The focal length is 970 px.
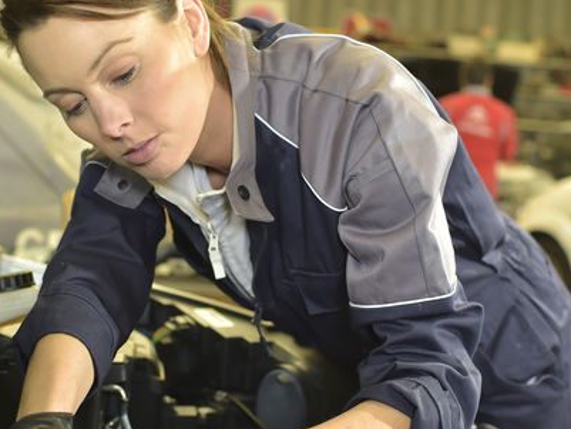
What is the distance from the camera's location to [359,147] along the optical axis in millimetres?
1305

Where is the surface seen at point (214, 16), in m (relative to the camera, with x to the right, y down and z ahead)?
(-0.11, -0.29, 1.44)

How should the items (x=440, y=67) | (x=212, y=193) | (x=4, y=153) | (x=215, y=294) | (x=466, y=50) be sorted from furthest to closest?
(x=466, y=50)
(x=440, y=67)
(x=4, y=153)
(x=215, y=294)
(x=212, y=193)

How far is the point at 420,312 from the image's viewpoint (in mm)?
1257

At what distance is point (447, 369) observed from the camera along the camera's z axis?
48.1 inches

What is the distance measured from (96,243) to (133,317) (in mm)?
130

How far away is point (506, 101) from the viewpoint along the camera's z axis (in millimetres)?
8422

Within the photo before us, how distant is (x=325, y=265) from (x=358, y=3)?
35.7 feet

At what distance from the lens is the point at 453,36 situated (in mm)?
11187

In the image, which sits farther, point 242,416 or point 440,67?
point 440,67

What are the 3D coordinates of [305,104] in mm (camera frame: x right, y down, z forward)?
(28, -155, 1374)

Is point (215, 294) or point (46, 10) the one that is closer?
point (46, 10)

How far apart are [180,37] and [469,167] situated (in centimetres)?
49

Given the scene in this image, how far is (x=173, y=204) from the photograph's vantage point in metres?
1.54

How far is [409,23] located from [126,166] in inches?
434

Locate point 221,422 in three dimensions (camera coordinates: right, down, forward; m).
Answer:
(-0.11, 0.36, 1.68)

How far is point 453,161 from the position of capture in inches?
57.5

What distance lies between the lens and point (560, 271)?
5682 mm

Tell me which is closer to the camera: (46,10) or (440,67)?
(46,10)

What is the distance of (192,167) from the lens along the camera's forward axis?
4.78 feet

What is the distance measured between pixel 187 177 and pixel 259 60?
21 cm

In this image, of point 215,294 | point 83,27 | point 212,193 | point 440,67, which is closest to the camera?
point 83,27

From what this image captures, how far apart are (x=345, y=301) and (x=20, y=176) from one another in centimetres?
247
